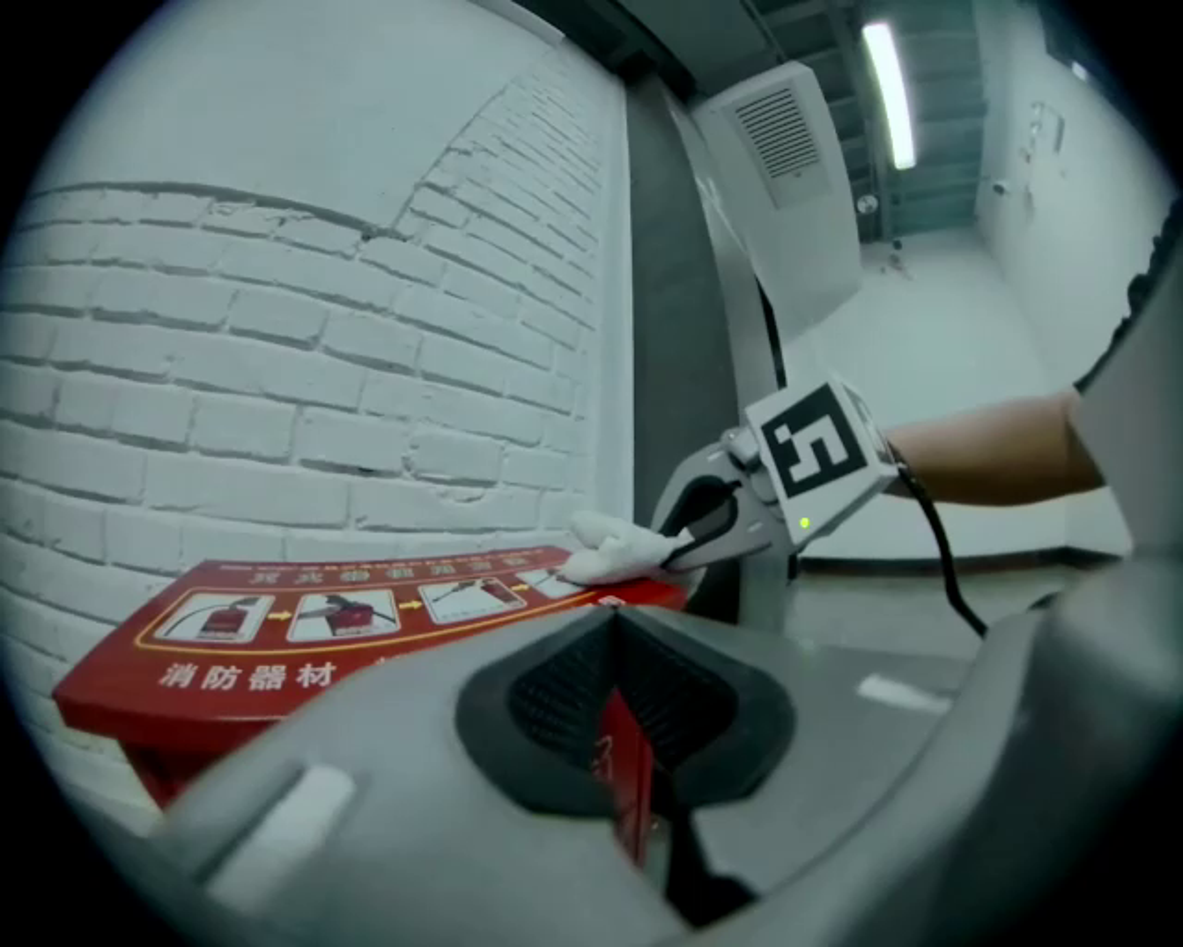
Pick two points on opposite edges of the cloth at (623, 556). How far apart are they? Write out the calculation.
Physical size ≈ 4.7 cm
Opposite edges: (619, 580), (631, 523)
Apparent size = √((631 − 619)² + (580 − 523)²) = 58 px
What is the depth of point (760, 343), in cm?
58.3
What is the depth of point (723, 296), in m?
0.421
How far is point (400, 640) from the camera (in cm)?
11.0
